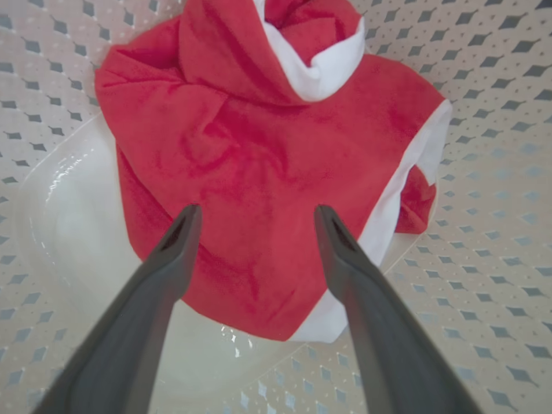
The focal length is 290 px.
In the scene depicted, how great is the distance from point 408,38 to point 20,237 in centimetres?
23.1

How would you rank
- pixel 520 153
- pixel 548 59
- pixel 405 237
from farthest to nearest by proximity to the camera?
pixel 405 237 > pixel 520 153 > pixel 548 59

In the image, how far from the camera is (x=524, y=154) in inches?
5.42

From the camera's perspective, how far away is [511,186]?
14.3 centimetres

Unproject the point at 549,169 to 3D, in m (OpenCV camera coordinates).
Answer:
(0.122, -0.017, 0.130)

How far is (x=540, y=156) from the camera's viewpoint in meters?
0.132

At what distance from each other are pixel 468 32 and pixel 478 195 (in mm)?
80

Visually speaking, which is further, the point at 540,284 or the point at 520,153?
the point at 520,153

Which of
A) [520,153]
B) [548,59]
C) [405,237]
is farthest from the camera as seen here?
[405,237]

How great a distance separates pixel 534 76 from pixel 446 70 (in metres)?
0.038

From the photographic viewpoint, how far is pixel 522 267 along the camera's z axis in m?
0.125

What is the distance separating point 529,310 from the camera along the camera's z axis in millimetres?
114

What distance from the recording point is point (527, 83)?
0.127 meters

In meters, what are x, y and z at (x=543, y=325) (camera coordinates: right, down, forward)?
(0.098, 0.043, 0.107)

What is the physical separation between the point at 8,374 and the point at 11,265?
2.01 inches

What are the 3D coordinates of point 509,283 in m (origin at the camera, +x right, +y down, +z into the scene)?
(0.099, 0.032, 0.125)

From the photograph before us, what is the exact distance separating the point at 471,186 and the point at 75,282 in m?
0.223

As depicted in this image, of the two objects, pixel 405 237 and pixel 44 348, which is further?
pixel 405 237

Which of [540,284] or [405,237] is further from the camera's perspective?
[405,237]

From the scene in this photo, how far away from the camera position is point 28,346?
0.117 meters

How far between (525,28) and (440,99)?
1.68 inches

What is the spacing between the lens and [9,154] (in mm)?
123

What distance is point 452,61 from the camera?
14.4cm
